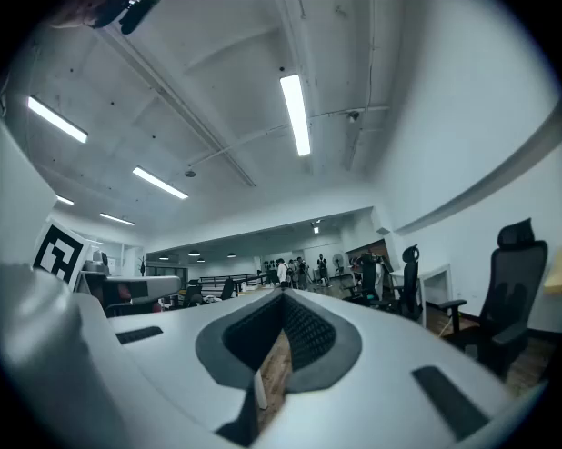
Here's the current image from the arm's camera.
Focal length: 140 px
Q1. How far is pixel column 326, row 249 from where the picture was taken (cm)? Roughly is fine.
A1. 500

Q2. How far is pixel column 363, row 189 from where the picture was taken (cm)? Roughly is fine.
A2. 269

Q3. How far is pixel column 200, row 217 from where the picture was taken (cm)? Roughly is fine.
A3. 364

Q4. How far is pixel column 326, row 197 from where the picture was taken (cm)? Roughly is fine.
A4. 286

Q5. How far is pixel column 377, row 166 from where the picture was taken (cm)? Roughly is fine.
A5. 224

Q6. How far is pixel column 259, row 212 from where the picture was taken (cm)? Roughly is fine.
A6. 318

